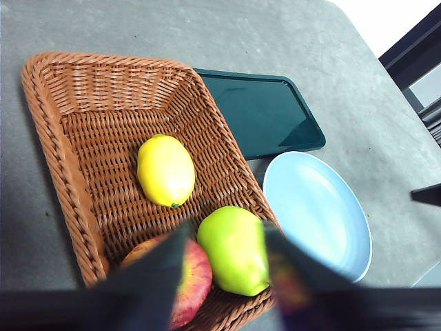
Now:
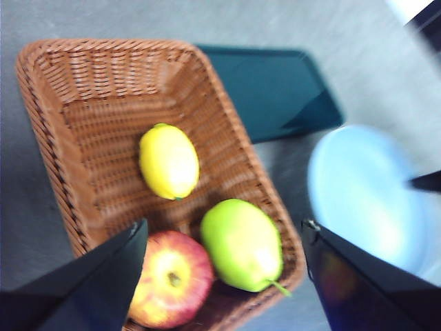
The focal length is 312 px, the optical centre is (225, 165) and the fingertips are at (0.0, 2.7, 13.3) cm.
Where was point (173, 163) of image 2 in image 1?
[172, 170]
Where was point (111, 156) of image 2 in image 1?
[108, 165]
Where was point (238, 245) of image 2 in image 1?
[236, 247]
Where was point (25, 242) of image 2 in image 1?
[20, 248]
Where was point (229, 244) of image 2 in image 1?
[228, 247]
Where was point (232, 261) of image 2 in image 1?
[231, 263]
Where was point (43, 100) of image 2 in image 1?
[48, 106]
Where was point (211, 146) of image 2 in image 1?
[205, 158]
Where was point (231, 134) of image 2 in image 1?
[225, 146]
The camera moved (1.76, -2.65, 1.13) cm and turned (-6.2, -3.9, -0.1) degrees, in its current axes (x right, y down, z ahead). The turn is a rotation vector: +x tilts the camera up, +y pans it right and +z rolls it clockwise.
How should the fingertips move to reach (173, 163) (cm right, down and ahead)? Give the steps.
In image 1: (172, 170)
Lens distortion: small
With the camera's turn undone = (172, 170) rotated by (6.2, 3.9, 0.1) degrees = (194, 136)
Parallax in y = 136 - 163 = -27 px
Pixels from centre = 136 - 165 = -29 px
Depth = (focal length * move down - pixels from centre * move ahead) / parallax = (312 * (-2.65) - (-29) * 1.13) / (-27) = (-826.8 - (-32.77)) / (-27) = -794.03 / (-27) = 29.4 cm
Right of the camera = (x - centre x) * depth / focal length = (173 - 225) * 29.4 / 312 = -4.9 cm
Down from the camera = (y - centre y) * depth / focal length = (163 - 165) * 29.4 / 312 = -0.2 cm
Offset = (right, down, depth) - fingertips = (-4.9, -0.2, 29.4) - (0.0, 2.7, 13.3) = (-4.9, -2.9, 16.1) cm
Is that point where the fingertips would close? no
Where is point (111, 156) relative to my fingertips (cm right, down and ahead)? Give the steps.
In image 1: (108, 165)
Lens distortion: small
With the camera's turn undone = (108, 165) rotated by (6.2, 3.9, 0.1) degrees = (131, 131)
Parallax in y = 131 - 156 = -25 px
Pixels from centre = 131 - 165 = -34 px
Depth = (focal length * move down - pixels from centre * move ahead) / parallax = (312 * (-2.65) - (-34) * 1.13) / (-25) = (-826.8 - (-38.42)) / (-25) = -788.38 / (-25) = 31.5 cm
Right of the camera = (x - centre x) * depth / focal length = (111 - 225) * 31.5 / 312 = -11.5 cm
Down from the camera = (y - centre y) * depth / focal length = (156 - 165) * 31.5 / 312 = -0.9 cm
Offset = (right, down, depth) - fingertips = (-11.5, -0.9, 31.5) - (0.0, 2.7, 13.3) = (-11.5, -3.6, 18.2) cm
Is that point where the fingertips would close? no
